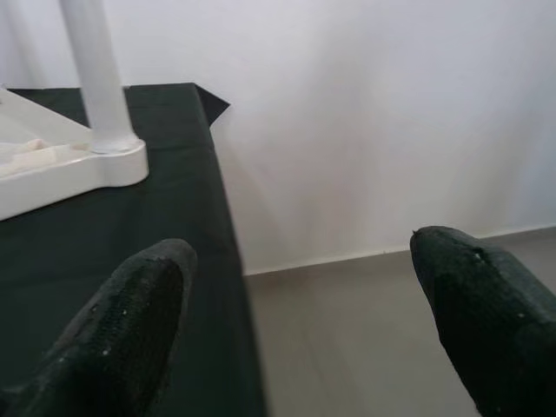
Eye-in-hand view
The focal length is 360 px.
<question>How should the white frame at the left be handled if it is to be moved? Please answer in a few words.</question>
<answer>Grip the upright post gently.</answer>
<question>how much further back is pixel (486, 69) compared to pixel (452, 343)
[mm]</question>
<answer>812</answer>
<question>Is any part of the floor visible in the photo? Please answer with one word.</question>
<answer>Yes</answer>
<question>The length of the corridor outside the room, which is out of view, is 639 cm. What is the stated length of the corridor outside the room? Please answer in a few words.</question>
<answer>639 cm</answer>
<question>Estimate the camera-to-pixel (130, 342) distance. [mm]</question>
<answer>63</answer>
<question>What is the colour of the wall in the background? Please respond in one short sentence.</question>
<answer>The wall is white.</answer>
